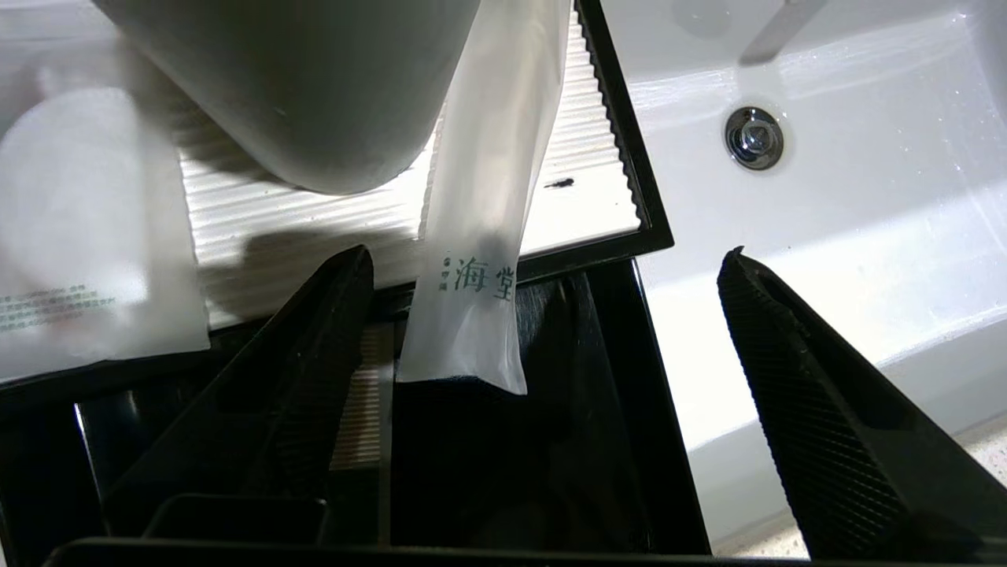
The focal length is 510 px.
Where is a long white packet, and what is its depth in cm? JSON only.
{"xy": [481, 236], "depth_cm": 14.0}
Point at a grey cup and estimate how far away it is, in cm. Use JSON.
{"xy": [298, 87], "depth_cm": 8.3}
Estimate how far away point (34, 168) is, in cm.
12.6
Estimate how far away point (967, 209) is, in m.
0.454
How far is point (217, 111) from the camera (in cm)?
9.9
